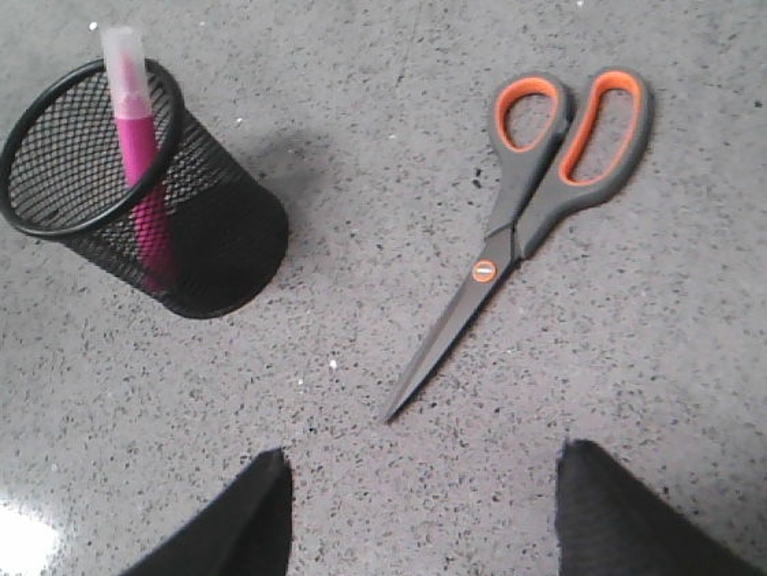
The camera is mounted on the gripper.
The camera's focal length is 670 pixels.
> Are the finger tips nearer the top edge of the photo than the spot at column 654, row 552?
yes
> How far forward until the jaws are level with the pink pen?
20.0 cm
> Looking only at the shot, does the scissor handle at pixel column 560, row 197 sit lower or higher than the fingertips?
higher
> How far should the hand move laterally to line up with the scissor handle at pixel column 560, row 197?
6.0 cm right
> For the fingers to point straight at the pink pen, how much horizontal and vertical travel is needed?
12.2 cm left / 6.7 cm up
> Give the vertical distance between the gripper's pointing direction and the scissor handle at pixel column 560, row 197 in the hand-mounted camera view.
1.5 cm up
